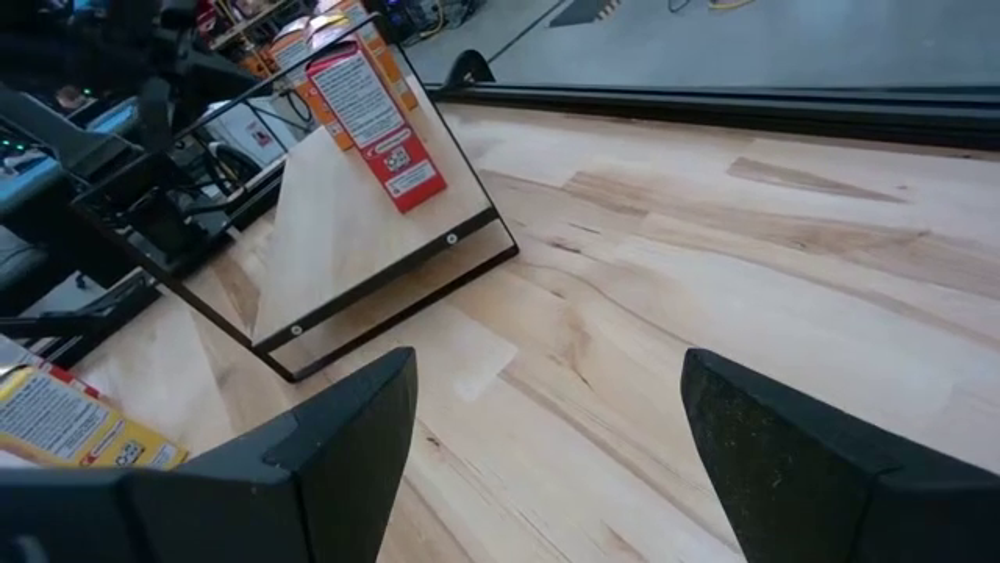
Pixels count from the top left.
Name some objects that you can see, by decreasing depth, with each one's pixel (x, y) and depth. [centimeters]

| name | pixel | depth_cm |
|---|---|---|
| orange box | [349, 80] | 33.5 |
| yellow box | [46, 419] | 30.8 |

